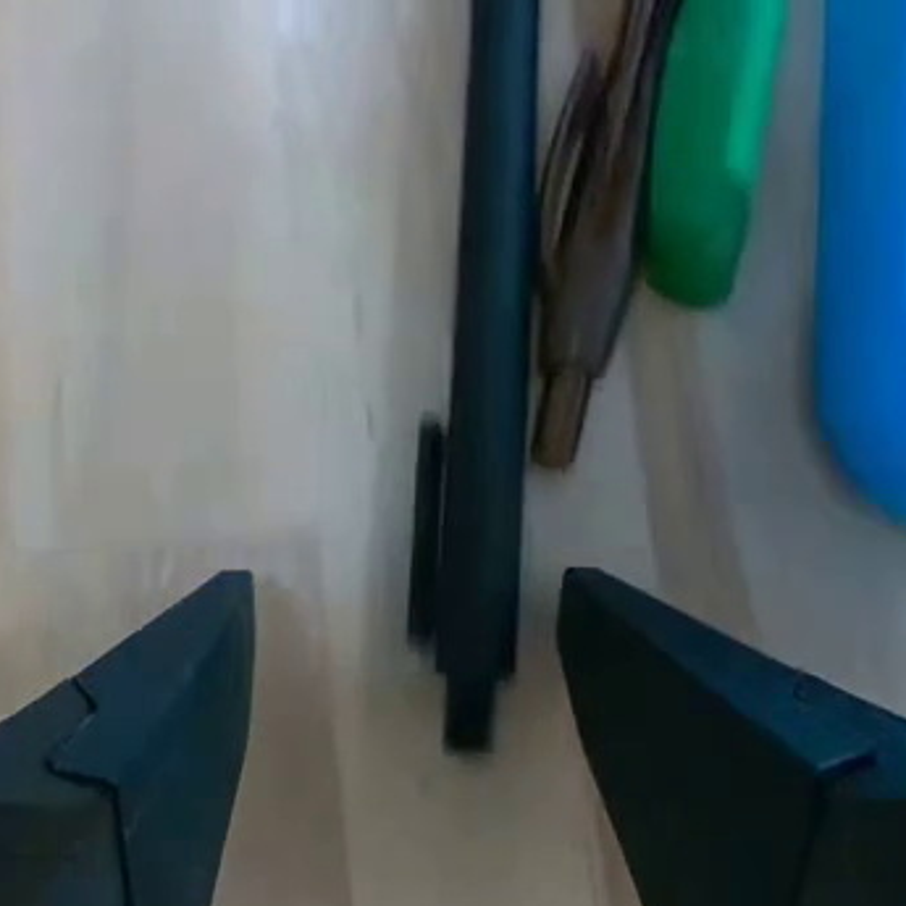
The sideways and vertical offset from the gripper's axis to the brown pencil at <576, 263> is 0.019 m to the right and 0.042 m up.
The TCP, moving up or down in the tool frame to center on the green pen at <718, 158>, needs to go 0.055 m up.
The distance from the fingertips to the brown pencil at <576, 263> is 0.049 m.
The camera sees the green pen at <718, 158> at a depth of 0.102 m.
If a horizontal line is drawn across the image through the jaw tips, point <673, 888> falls below it.
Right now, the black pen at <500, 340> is 0.036 m from the gripper tips.
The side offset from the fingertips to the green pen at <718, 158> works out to 0.034 m to the right.
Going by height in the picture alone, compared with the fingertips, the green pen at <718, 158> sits higher.
